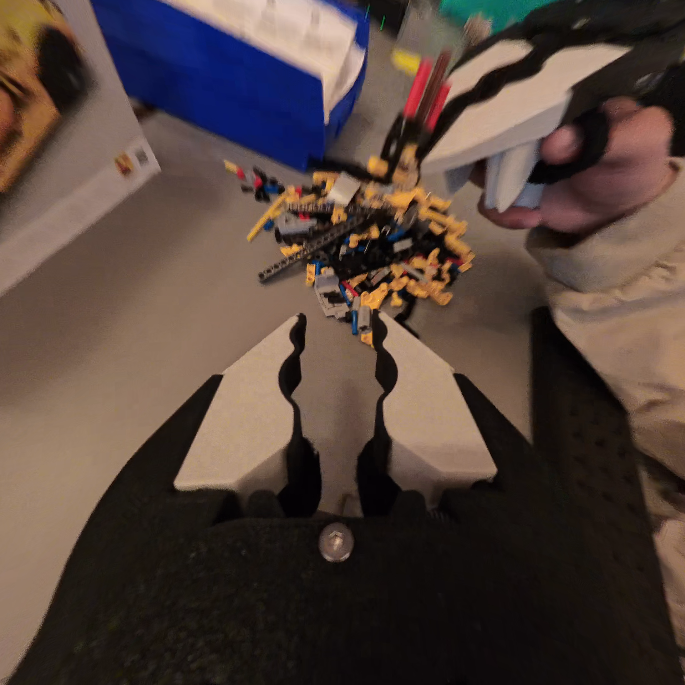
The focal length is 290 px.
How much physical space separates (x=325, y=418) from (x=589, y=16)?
273 millimetres

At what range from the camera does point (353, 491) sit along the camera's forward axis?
0.680 feet

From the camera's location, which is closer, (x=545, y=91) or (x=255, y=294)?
(x=545, y=91)

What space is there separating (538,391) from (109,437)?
36.3 centimetres

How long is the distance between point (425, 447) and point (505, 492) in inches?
0.72

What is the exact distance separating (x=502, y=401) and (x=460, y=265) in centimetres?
16.6

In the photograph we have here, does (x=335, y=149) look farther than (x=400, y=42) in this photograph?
No

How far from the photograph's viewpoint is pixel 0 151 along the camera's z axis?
17.8cm

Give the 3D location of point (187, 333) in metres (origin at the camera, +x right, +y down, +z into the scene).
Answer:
(-0.122, -0.007, 0.227)

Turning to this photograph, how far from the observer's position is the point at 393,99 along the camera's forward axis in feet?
1.689

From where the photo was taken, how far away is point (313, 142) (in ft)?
1.034

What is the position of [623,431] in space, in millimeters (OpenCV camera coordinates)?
(269, 85, 275)

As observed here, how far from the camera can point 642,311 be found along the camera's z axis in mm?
243

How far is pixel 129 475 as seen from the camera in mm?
64

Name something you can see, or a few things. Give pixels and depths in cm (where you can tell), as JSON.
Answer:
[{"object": "small grey pin", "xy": [365, 319]}, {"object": "blue bin", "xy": [229, 85], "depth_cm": 28.9}]

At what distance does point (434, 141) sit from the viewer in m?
0.134

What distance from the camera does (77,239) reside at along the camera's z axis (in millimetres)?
236

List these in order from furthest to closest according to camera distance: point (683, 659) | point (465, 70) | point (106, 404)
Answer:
point (683, 659) > point (106, 404) > point (465, 70)
